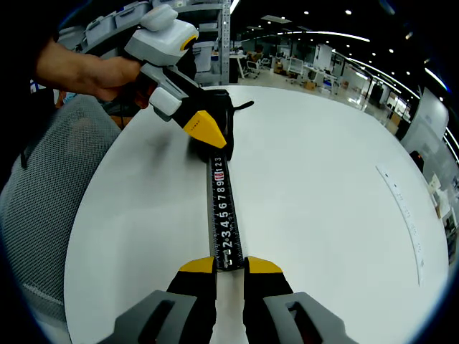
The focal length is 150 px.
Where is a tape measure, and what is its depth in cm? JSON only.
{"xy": [226, 247], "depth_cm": 11.5}
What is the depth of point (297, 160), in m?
0.215
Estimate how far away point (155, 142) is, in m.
0.238
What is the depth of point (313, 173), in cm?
20.0
